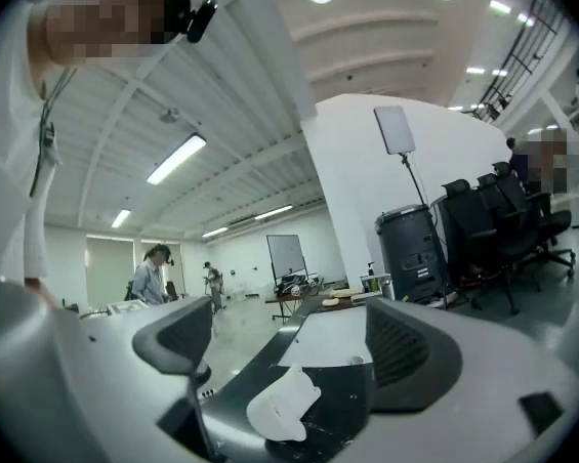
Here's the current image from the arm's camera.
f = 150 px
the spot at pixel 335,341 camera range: 0.46 meters
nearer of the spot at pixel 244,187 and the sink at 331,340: The sink at 331,340
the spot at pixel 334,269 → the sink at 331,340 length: 4.73 meters
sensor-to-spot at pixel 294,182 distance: 4.03 meters
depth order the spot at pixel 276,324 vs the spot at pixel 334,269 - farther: The spot at pixel 334,269
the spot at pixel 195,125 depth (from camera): 1.49 meters
